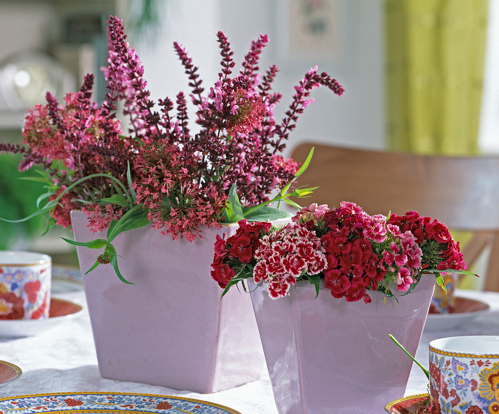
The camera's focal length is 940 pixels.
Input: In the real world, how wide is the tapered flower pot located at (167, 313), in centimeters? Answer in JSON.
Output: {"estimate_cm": 17.8}
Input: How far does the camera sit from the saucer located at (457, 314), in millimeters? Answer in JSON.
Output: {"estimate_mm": 1069}
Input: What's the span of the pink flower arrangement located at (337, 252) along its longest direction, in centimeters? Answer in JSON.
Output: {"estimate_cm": 19.1}
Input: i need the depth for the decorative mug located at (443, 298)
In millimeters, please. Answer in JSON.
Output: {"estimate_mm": 1130}
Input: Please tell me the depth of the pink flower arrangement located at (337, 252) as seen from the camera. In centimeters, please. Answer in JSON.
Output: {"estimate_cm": 73.0}
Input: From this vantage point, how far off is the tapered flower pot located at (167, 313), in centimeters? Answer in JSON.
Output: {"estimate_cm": 85.8}
